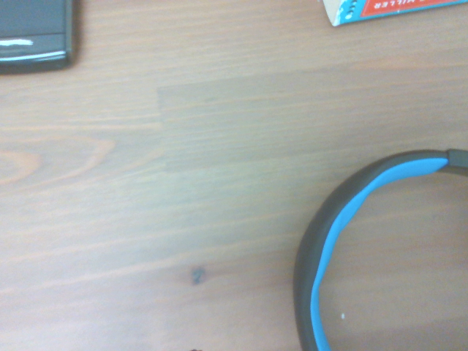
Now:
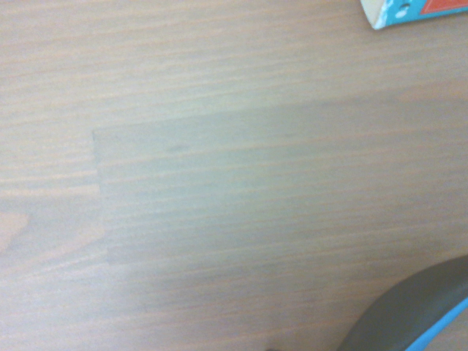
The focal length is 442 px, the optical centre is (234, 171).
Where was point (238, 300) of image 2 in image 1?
[248, 193]
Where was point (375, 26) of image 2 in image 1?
[333, 24]
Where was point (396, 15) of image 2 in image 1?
[346, 17]
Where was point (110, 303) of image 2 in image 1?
[168, 194]
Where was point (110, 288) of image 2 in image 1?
[169, 185]
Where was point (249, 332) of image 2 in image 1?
[255, 213]
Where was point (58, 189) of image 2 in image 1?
[136, 124]
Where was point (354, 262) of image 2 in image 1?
[321, 171]
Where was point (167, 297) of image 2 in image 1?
[204, 191]
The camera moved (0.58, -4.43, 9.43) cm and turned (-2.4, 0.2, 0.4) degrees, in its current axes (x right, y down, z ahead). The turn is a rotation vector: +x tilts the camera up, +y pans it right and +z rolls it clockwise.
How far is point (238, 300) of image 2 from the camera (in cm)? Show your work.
Same point in image 1: (248, 193)
Lens distortion: small
Corrected for the turn = (248, 193) rotated by (2.4, -0.2, -0.4) degrees = (247, 174)
Disparity in y = 174 - 300 = -126 px
Pixels from centre = 174 - 171 = 3 px
Depth = (focal length * move down - pixels from centre * move ahead) / disparity = (442 * (-4.43) - 3 * 9.43) / (-126) = (-1958.06 - 28.29) / (-126) = -1986.35 / (-126) = 15.8 cm
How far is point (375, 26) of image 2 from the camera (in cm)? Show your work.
Same point in image 1: (333, 24)
Lens distortion: small
Corrected for the turn = (333, 24) rotated by (2.4, -0.2, -0.4) degrees = (332, 3)
Disparity in x = 332 - 375 = -43 px
Pixels from centre = 332 - 234 = 98 px
Depth = (focal length * move right - pixels from centre * move ahead) / disparity = (442 * 0.58 - 98 * 9.43) / (-43) = (256.36 - 924.14) / (-43) = -667.78 / (-43) = 15.5 cm
